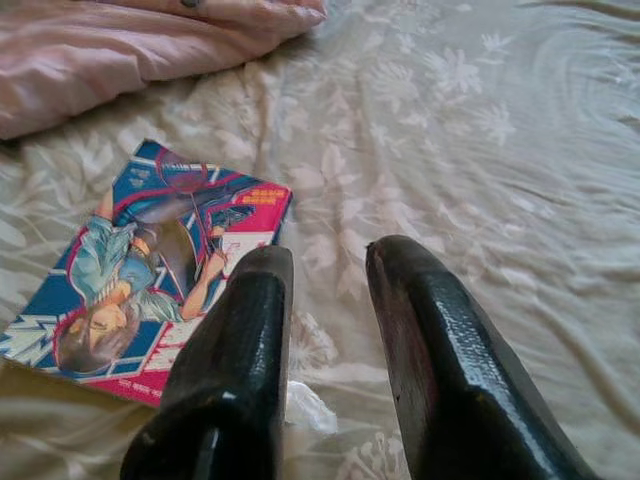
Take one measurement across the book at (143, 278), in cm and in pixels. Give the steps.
True size ≈ 20.7 cm
Opposite edges: (72, 379), (223, 168)
Size in pixels = sqrt((223 - 72)^2 + (379 - 168)^2) = 259 px
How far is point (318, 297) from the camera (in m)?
0.328
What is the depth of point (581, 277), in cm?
37.4
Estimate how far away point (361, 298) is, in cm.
33.1
